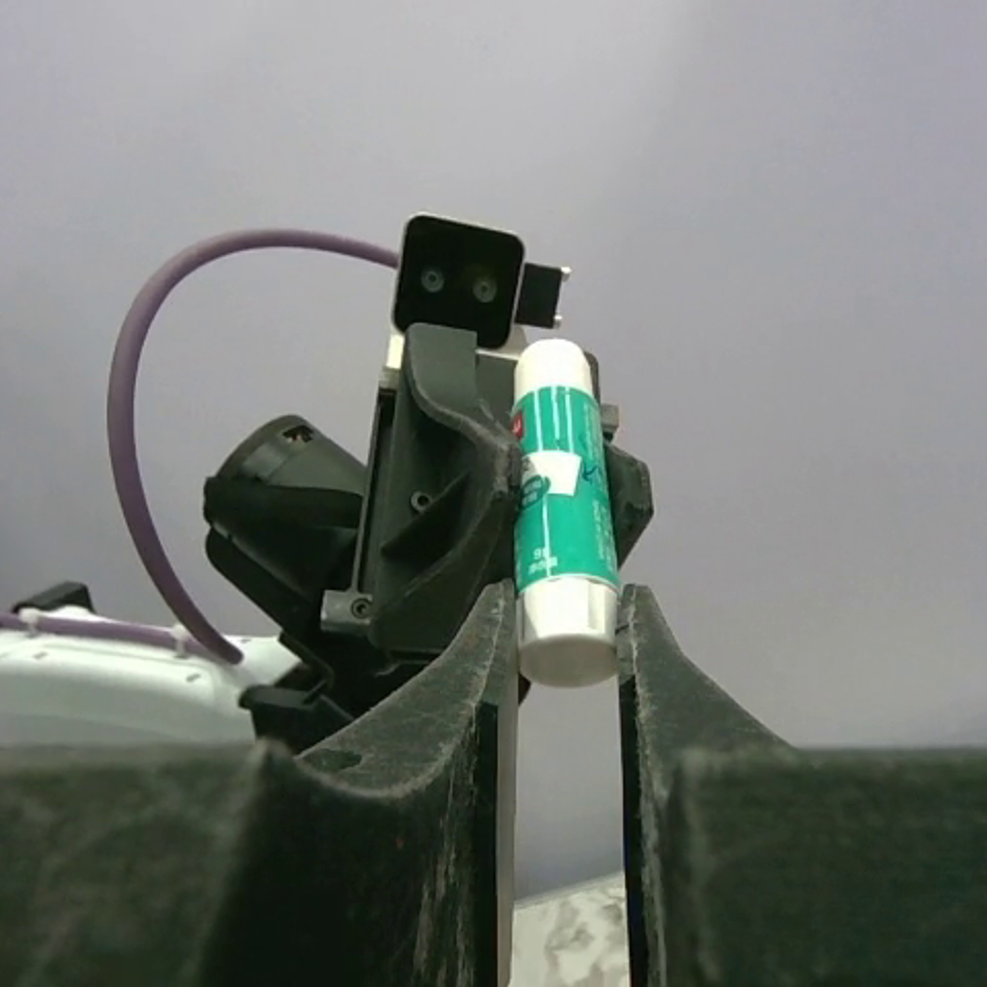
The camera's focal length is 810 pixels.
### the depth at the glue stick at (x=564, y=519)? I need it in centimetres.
15.0

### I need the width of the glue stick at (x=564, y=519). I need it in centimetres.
1.7

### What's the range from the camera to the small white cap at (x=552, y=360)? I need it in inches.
7.0

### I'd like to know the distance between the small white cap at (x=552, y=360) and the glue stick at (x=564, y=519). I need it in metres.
0.044

